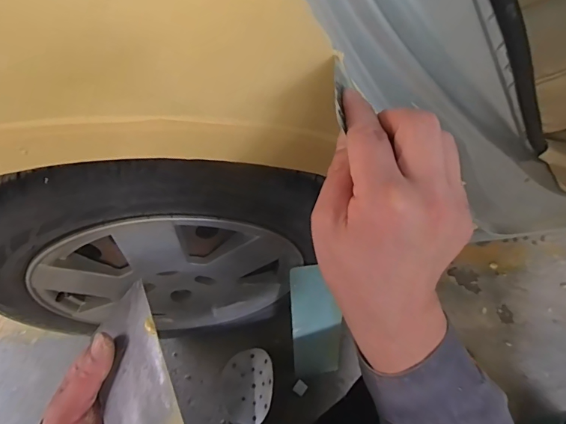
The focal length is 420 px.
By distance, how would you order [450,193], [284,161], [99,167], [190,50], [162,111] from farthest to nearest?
1. [99,167]
2. [284,161]
3. [162,111]
4. [190,50]
5. [450,193]

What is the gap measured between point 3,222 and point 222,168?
0.25 metres

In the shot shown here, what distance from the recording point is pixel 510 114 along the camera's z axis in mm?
587

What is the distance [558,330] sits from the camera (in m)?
0.95

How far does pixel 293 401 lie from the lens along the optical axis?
86.6 centimetres

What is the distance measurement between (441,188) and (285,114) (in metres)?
0.13

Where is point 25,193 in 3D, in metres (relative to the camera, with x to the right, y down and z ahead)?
(-0.270, -0.020, 0.435)

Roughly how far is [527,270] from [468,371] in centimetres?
87.3

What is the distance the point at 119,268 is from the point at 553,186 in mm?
678

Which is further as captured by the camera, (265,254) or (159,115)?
(265,254)

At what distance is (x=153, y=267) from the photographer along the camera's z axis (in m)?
0.59

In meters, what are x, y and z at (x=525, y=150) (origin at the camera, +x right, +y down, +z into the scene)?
(0.377, -0.096, 0.662)

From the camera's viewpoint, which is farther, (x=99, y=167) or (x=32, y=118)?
(x=99, y=167)

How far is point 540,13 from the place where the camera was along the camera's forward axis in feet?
2.09

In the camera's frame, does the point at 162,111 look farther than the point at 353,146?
Yes

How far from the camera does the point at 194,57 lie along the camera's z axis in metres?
0.27

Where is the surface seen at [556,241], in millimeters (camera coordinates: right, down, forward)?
(672, 71, 1051)

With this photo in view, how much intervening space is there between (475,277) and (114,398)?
92.1cm

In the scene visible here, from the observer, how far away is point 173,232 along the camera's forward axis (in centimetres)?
53.3

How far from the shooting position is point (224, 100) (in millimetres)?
299

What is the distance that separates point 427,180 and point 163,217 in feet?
1.14

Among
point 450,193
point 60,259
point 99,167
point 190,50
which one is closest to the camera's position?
point 450,193

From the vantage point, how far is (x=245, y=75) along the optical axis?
0.934 feet
